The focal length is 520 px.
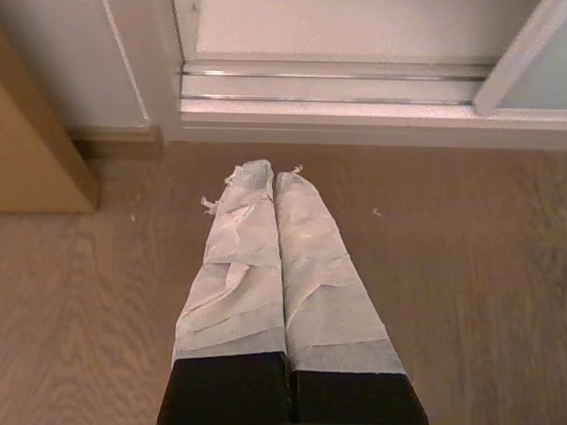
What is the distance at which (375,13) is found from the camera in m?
0.826

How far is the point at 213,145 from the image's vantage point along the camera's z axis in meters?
0.815

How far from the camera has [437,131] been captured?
31.90 inches

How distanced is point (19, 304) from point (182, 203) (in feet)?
0.909

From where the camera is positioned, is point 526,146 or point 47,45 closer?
point 47,45

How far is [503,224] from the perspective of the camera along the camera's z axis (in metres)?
0.802

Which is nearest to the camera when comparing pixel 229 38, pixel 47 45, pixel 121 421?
pixel 47 45

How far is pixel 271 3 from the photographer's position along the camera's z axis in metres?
0.817

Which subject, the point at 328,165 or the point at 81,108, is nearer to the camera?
the point at 81,108

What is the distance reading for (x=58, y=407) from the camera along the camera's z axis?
659 millimetres

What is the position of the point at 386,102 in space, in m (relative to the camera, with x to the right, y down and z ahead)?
(0.149, -0.164, 0.785)

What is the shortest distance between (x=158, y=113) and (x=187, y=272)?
0.768 feet

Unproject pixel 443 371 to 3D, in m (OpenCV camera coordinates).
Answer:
(0.209, 0.211, 0.717)

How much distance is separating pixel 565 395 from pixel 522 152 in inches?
14.04

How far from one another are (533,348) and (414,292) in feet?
0.553

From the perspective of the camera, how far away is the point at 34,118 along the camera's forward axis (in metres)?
0.509

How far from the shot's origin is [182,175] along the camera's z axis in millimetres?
793
